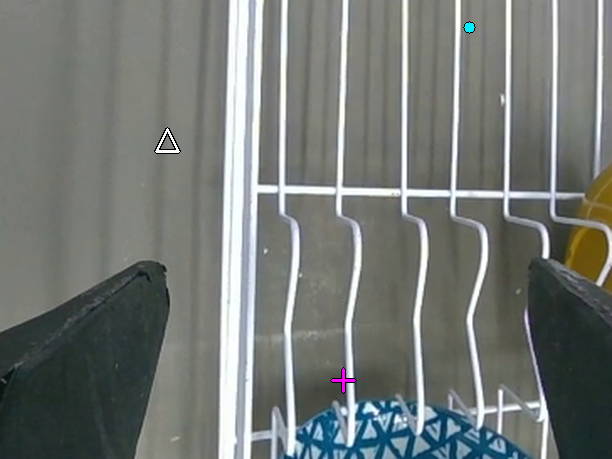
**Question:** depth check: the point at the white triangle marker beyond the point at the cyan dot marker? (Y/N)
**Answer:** N

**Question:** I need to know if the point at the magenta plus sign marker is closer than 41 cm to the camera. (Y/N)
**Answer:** Y

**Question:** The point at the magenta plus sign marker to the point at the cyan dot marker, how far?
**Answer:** About 19.5 cm.

